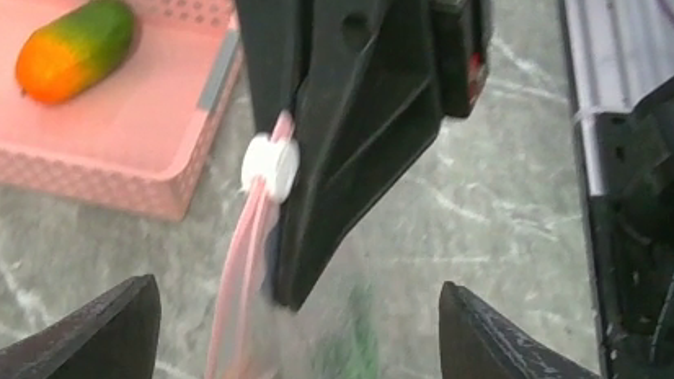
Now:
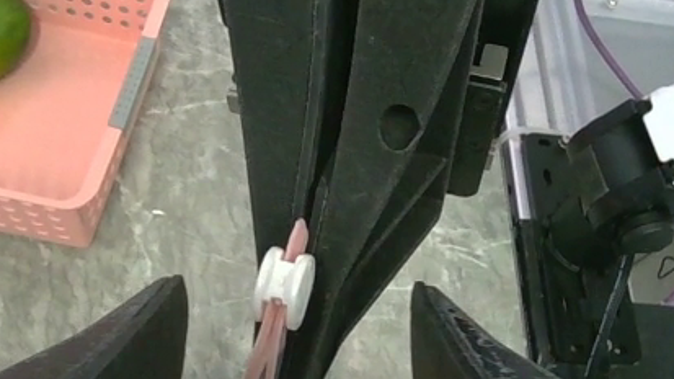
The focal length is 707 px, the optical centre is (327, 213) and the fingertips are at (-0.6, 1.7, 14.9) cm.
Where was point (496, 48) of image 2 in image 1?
out of view
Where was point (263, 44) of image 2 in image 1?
out of view
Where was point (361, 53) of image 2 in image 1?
out of view
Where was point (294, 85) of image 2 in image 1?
[273, 8]
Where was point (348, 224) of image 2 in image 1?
[322, 119]
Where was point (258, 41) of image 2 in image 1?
out of view
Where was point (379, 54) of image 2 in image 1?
out of view
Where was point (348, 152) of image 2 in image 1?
[320, 60]
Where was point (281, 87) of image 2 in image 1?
[265, 10]
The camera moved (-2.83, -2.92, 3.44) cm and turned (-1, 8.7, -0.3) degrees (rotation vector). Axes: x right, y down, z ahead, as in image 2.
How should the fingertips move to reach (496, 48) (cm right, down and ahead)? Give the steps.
Match in image 1: out of view, so can't triangulate
Estimated depth: about 16.8 cm
Right of the camera = (x - centre x) * depth / focal length = (496 - 327) * 16.8 / 707 = 4.0 cm
Down from the camera = (y - centre y) * depth / focal length = (48 - 213) * 16.8 / 707 = -3.9 cm
Offset = (right, down, depth) - fingertips = (4.0, -3.9, 16.8) - (-0.6, 1.7, 14.9) = (4.6, -5.6, 1.9) cm
Between the fingers? no
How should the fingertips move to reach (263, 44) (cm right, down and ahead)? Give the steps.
Match in image 1: out of view, so can't triangulate
Estimated depth: about 13.9 cm
Right of the camera = (x - centre x) * depth / focal length = (263 - 327) * 13.9 / 707 = -1.3 cm
Down from the camera = (y - centre y) * depth / focal length = (44 - 213) * 13.9 / 707 = -3.3 cm
Offset = (right, down, depth) - fingertips = (-1.3, -3.3, 13.9) - (-0.6, 1.7, 14.9) = (-0.7, -5.0, -1.0) cm
Between the fingers? no
